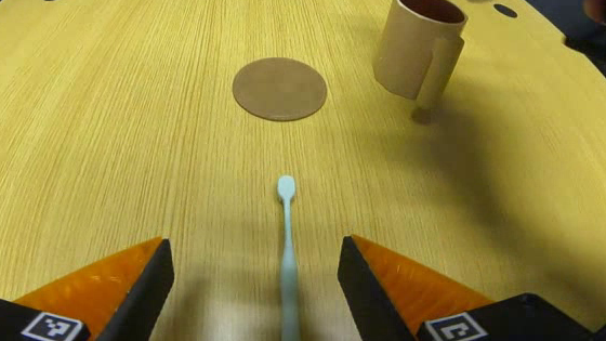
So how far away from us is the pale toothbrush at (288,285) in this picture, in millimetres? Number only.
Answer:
212
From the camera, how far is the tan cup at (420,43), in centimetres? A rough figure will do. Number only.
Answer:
27
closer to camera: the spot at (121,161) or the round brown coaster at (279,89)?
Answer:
spot at (121,161)
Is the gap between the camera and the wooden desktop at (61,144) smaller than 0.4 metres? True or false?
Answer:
True.
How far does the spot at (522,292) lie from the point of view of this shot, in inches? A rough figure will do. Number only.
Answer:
9
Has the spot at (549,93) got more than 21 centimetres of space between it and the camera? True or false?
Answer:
True.
